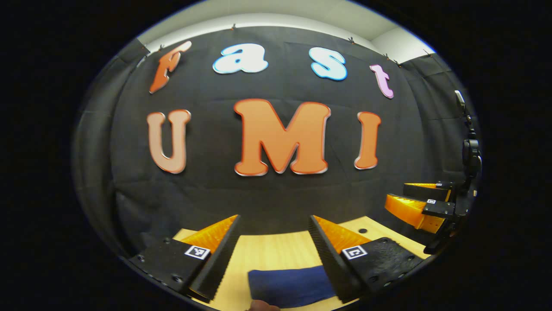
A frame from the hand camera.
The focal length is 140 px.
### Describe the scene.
A fisheye view shows a light wooden table in front of a black curtain with large colourful letters on it. Two black and orange gripper fingers reach in from the bottom, with a dark blue cloth on the table between them. Part of another black and orange device is visible on the right.

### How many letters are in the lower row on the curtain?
There are three letters in the lower row.

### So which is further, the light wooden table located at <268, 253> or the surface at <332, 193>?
It's the surface at <332, 193>.

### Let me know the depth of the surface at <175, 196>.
Maybe 45.3 cm.

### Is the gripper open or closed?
The gripper is open, with a wide gap between its fingers.

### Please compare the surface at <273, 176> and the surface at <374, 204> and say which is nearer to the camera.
It's the surface at <273, 176>.

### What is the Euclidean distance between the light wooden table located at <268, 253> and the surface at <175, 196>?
About 46.3 cm, straight-line.

